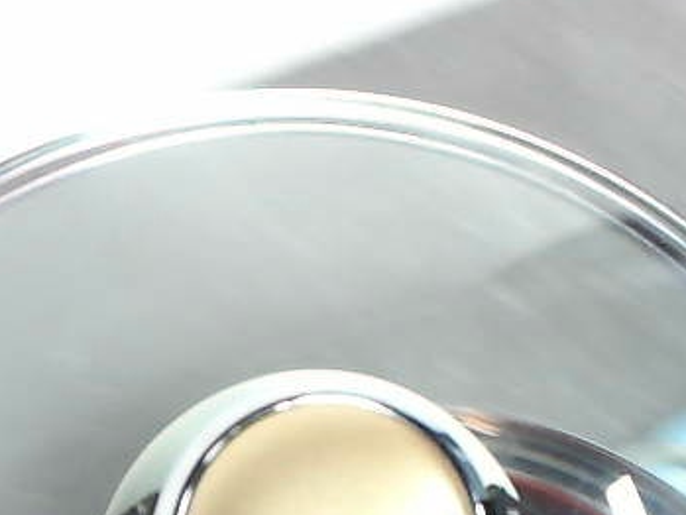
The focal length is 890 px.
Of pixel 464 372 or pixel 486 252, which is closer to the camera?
pixel 464 372

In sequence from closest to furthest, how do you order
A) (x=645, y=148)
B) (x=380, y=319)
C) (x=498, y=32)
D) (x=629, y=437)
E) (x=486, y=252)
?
(x=629, y=437) < (x=380, y=319) < (x=486, y=252) < (x=645, y=148) < (x=498, y=32)

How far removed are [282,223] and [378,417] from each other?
567mm

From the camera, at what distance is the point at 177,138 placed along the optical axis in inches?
9.18

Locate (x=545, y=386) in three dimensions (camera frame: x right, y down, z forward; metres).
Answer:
(0.124, 0.079, 0.543)

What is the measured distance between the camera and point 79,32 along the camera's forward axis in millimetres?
688

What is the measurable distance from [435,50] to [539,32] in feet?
0.345

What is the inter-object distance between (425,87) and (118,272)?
1.107 ft

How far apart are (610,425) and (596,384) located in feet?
0.103

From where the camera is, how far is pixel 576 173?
0.217 m

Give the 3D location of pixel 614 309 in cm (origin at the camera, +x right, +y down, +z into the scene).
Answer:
(18.2, 3.5, 60.4)

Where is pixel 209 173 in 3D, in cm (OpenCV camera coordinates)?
(-10.9, -6.8, 73.4)

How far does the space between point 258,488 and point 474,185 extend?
0.622m

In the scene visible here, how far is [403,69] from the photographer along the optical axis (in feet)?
2.773

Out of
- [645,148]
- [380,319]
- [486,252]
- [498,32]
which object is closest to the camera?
[380,319]

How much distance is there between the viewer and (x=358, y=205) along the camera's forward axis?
0.691 m

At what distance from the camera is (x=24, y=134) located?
708mm

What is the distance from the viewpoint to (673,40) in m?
0.866

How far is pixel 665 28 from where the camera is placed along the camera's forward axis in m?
0.883

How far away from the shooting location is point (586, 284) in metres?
0.622

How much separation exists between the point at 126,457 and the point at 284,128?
0.337 metres

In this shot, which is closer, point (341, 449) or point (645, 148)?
point (341, 449)

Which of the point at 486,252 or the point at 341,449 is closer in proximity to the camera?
the point at 341,449
